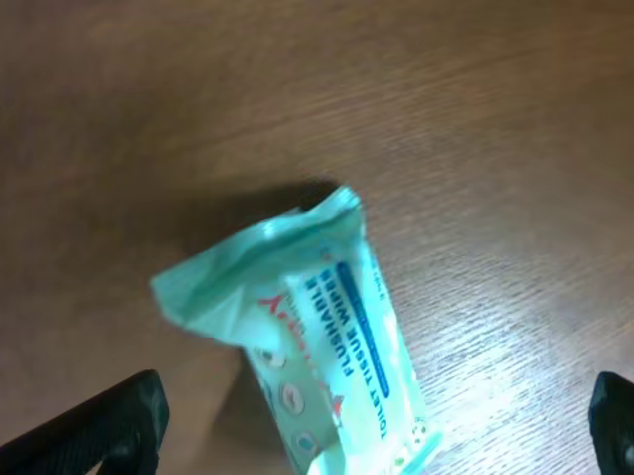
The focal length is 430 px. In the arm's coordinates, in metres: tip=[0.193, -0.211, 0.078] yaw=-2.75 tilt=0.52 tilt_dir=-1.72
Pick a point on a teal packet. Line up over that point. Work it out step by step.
Teal packet: pixel (281, 292)
Going straight down, the gripper lands at: (343, 351)
Error right in the image: about -0.019 m
Error up in the image: about 0.020 m
Image right, in the arm's axes = (cos(yaw), sin(yaw)) = (cos(-2.75), sin(-2.75)) = (-0.924, -0.382)
Image up, in the arm's axes = (-sin(yaw), cos(yaw)) = (0.382, -0.924)
Move = error right * image right + error up * image up = -0.019 * (-0.924, -0.382) + 0.020 * (0.382, -0.924) = (0.025, -0.011) m
Goal = tip + move = (0.193, -0.211) + (0.025, -0.011) = (0.218, -0.222) m
Distance to move = sqrt(0.025^2 + (-0.011)^2) = 0.027 m
Already lined up (within 0.02 m)? 0.027 >= 0.02, so no
